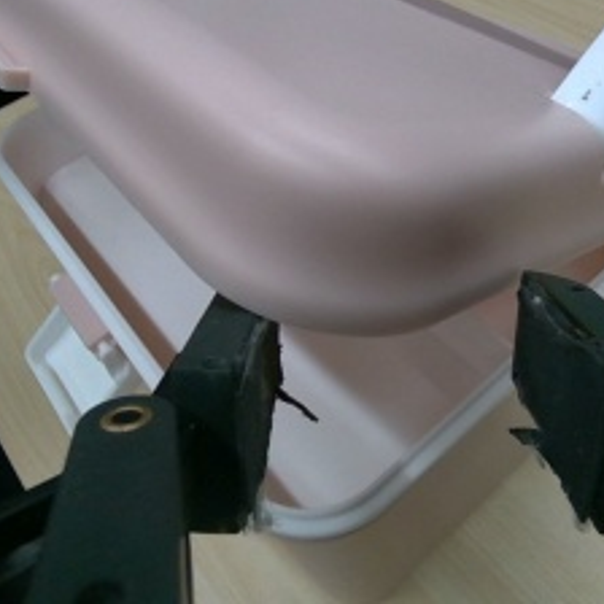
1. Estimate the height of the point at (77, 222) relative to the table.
It's 4.3 inches up.
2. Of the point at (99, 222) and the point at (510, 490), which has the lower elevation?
The point at (510, 490) is lower.
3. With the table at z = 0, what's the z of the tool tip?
I'd estimate 6.8 inches.
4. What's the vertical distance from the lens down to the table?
It's 10.5 inches up.
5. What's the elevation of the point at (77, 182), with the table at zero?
It's 4.3 inches up.
